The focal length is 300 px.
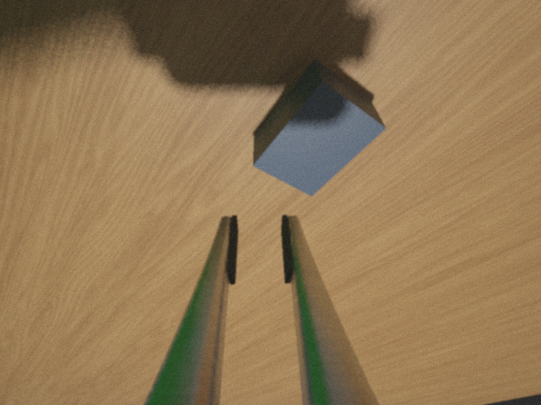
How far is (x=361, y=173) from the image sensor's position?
215 mm

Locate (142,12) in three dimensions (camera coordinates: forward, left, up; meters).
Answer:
(0.142, 0.060, 0.089)

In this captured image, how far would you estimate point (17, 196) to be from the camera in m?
0.224

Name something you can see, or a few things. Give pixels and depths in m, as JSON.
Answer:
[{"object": "block", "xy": [316, 131], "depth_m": 0.157}]

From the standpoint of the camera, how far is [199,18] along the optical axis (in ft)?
0.472

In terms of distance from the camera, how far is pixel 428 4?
0.142 m

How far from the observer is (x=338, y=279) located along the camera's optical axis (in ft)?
1.044

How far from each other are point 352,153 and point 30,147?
202mm

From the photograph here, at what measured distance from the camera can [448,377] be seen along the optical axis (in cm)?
59.2

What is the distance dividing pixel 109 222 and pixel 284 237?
20.4 centimetres

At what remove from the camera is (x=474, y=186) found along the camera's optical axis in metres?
0.227

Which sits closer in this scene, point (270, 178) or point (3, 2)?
point (3, 2)

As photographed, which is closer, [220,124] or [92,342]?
[220,124]

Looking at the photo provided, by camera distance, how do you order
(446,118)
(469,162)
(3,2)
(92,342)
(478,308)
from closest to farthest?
(3,2) → (446,118) → (469,162) → (478,308) → (92,342)

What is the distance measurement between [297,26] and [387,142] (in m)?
0.093

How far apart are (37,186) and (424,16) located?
0.265 metres

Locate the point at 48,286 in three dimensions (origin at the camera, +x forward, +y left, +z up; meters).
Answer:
(0.318, 0.235, -0.089)

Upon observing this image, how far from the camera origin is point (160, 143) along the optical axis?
0.193 metres
